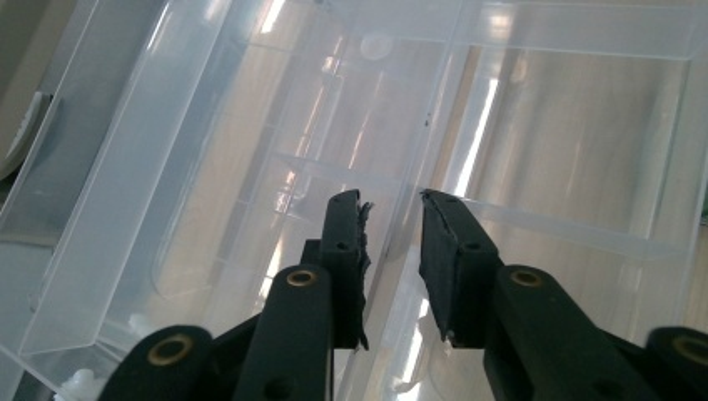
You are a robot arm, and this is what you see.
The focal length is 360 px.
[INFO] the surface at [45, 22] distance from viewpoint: 98.2 cm
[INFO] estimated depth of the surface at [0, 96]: 93.5 cm
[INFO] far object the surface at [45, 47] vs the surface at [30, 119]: the surface at [30, 119]
